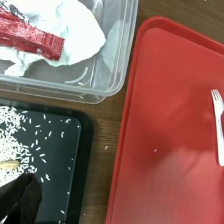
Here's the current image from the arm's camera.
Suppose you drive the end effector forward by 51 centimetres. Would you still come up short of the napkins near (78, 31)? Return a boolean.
false
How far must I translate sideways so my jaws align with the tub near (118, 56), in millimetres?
left 19 millimetres
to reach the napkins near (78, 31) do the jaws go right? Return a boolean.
false
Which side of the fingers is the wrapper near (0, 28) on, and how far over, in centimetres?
left 14.4 centimetres
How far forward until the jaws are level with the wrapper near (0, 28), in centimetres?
15.7 centimetres
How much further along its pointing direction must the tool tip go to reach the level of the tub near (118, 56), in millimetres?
146 millimetres
